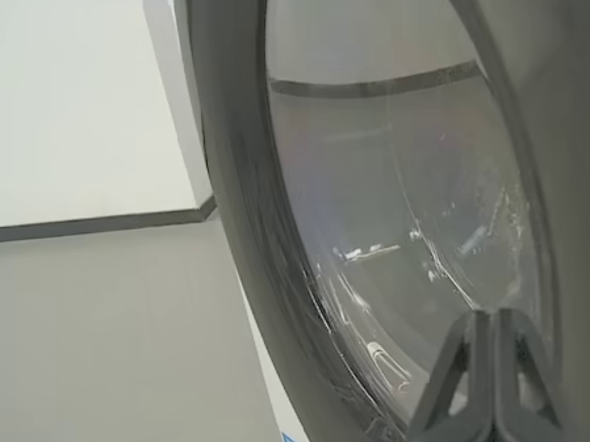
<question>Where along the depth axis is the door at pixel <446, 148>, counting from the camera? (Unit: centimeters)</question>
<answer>42.0 cm</answer>
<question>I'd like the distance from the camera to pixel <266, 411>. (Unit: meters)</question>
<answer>1.081 m</answer>
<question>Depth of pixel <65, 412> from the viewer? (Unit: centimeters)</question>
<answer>122.0 cm</answer>
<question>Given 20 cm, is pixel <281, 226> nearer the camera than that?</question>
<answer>no</answer>
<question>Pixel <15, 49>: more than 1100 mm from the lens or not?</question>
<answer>yes</answer>
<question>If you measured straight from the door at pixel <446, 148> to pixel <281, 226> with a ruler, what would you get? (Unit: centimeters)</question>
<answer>17.1 cm</answer>
